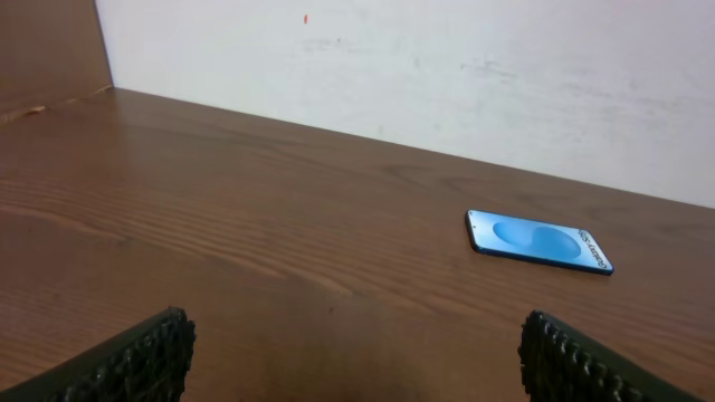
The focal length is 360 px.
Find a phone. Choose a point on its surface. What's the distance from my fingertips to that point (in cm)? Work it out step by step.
Where the fingertips would meet: at (356, 329), depth ≈ 9.5 cm
Phone: at (505, 236), depth ≈ 40.8 cm
Ahead = object depth − fingertip depth = 40.8 − 9.5 = 31.3 cm
Right of the fingertips ≈ 16.4 cm
Down from the fingertips ≈ 0.5 cm
Distance = √(ahead² + right² + down²) = √(31.3² + 16.4² + 0.5²) = 35.3 cm
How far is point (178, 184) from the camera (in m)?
0.41
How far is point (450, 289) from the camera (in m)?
0.34
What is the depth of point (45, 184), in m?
0.38
